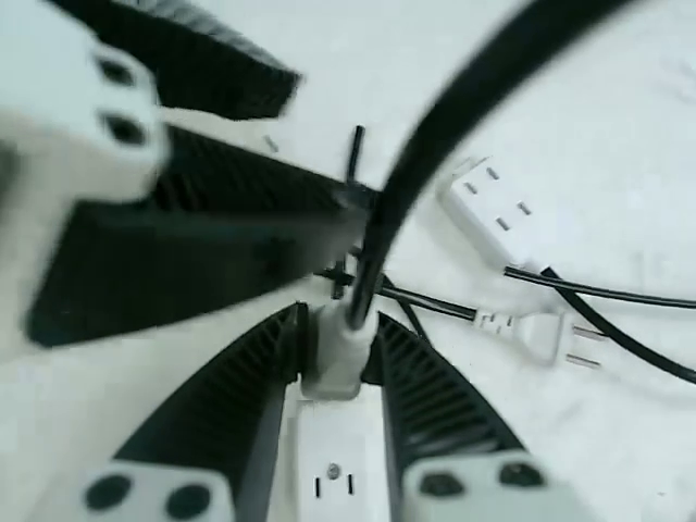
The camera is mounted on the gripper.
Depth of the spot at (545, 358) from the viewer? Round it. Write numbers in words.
Twenty-one centimetres.

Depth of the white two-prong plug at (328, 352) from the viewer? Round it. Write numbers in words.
Twelve centimetres.

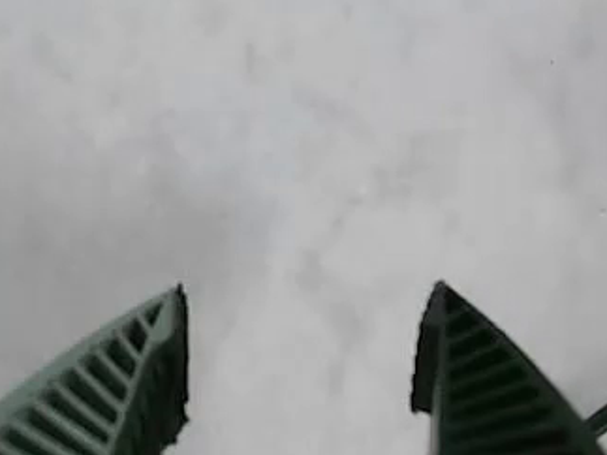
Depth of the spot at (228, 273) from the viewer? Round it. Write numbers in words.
Nineteen centimetres.

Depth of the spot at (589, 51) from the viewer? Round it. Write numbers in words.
Twenty centimetres.

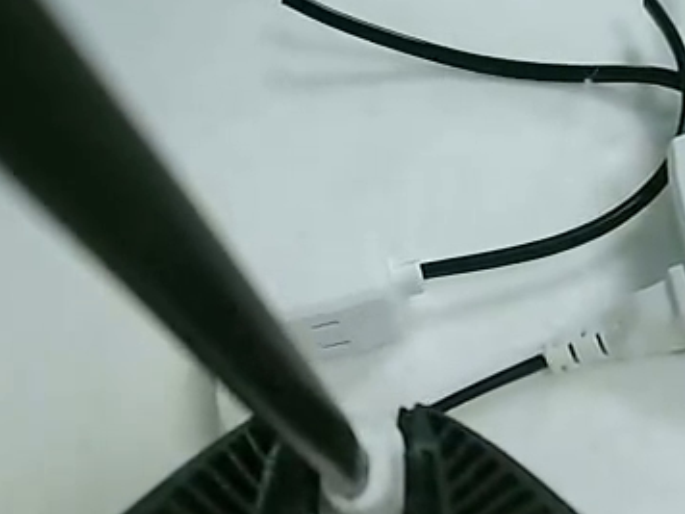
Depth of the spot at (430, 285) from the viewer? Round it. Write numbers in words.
Twenty-three centimetres.

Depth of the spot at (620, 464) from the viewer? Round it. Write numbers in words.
Twenty centimetres.

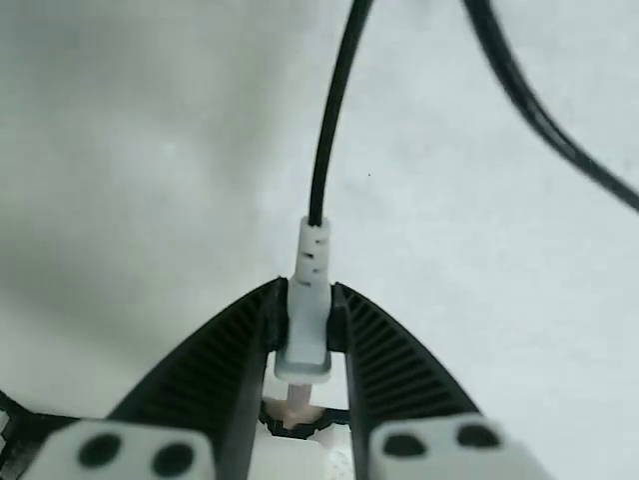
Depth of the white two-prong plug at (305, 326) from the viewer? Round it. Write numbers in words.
Twelve centimetres.

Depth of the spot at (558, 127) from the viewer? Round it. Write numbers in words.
Thirteen centimetres.

